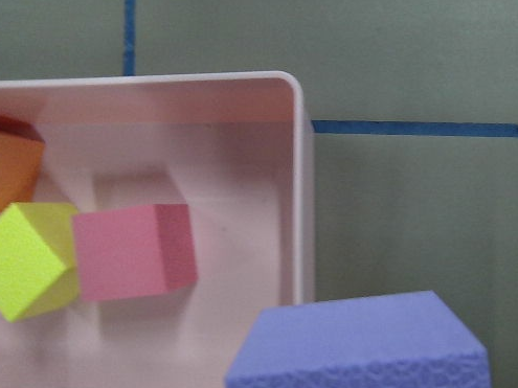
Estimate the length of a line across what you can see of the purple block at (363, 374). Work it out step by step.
Actual size ≈ 5.7 cm
Opposite edges: (227, 374), (489, 374)
Apparent size = 489 - 227 = 262 px
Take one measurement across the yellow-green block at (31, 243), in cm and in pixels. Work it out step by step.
Actual size ≈ 8.3 cm
Opposite edges: (31, 203), (31, 316)
Apparent size = 316 - 203 = 113 px
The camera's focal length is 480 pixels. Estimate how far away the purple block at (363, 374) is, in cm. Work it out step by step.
Depth = focal length · actual size / apparent size = 480 · 5.7 / 262 = 10.4 cm
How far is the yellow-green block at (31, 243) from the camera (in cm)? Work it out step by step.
Depth = focal length · actual size / apparent size = 480 · 8.3 / 113 = 35.3 cm
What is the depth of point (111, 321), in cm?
39.7
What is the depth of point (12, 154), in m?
0.379
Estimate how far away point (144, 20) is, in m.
0.395
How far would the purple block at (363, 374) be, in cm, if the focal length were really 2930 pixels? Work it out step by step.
Depth = focal length · actual size / apparent size = 2930 · 5.7 / 262 = 63.7 cm
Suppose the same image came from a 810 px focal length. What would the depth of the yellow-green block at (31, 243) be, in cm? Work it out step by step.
Depth = focal length · actual size / apparent size = 810 · 8.3 / 113 = 59.5 cm
